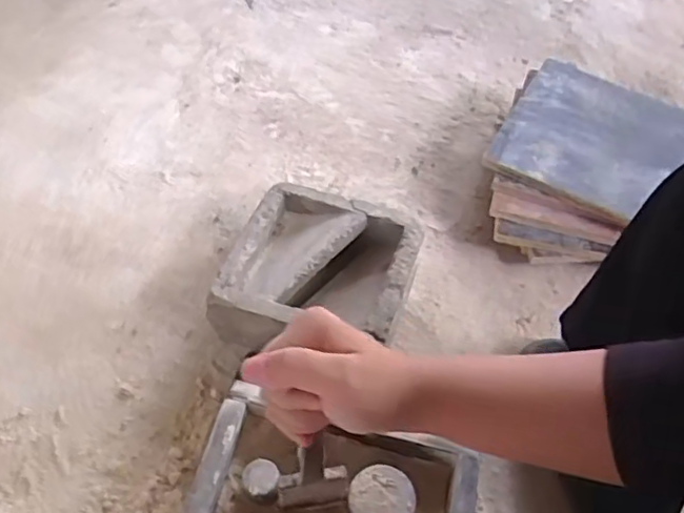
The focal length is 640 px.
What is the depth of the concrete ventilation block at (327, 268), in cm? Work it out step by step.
Endpoints: (217, 272), (415, 272)
Physical size ≈ 23.8 cm
Apparent size = 415 - 217 = 198 px
Depth = focal length · physical size / apparent size = 640 · 23.8 / 198 = 76.9 cm
